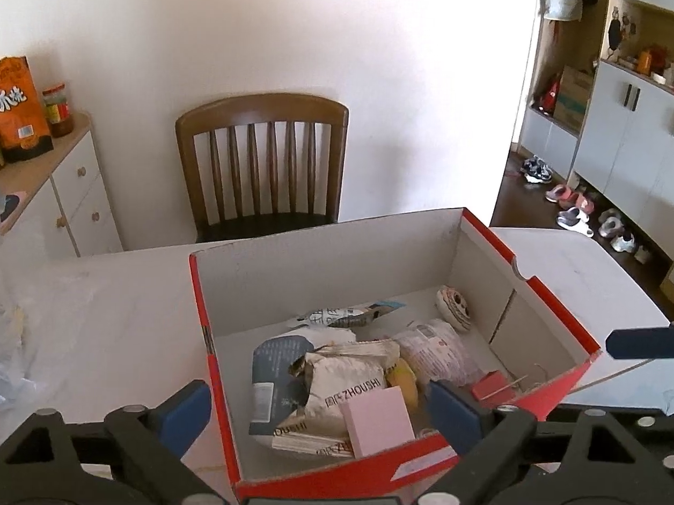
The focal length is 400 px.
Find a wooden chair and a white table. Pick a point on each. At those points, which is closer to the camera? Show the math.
Wooden chair: at (261, 109), depth ~ 97.4 cm
White table: at (110, 297), depth ~ 43.9 cm
Depths: 43.9 < 97.4
Closer to the camera: white table
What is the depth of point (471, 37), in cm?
92.1
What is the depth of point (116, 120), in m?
0.93
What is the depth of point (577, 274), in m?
0.50
